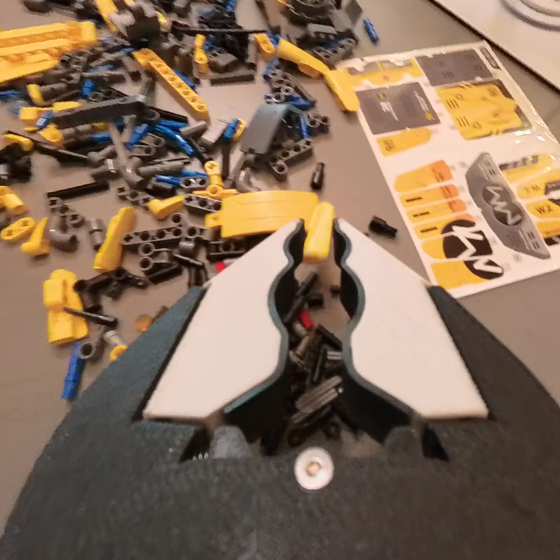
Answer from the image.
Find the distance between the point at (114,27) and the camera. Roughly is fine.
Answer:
About 24 cm.
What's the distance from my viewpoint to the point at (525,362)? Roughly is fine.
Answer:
About 16 cm.
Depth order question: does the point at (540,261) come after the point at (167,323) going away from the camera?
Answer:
Yes.
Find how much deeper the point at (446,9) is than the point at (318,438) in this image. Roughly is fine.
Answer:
About 10 cm.
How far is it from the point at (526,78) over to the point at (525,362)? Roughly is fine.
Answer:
About 22 cm.
